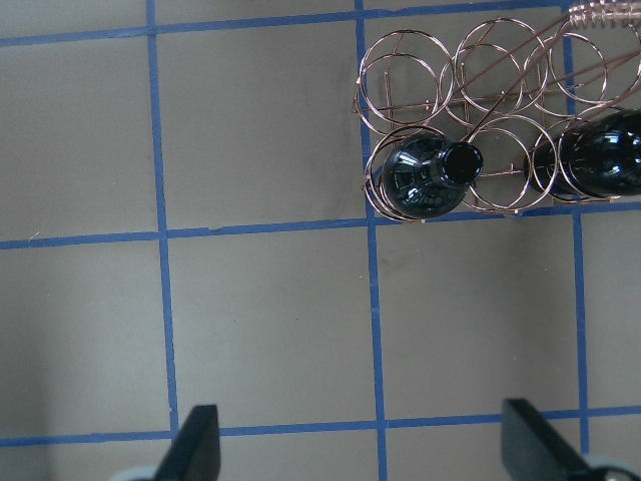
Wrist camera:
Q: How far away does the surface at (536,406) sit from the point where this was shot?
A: 54.5 cm
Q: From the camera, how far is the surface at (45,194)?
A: 54.7 cm
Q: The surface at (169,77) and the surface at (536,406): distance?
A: 57.9 cm
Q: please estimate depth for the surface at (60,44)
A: 54.1 cm
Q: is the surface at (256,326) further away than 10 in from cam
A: yes
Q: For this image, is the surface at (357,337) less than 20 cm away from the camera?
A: no
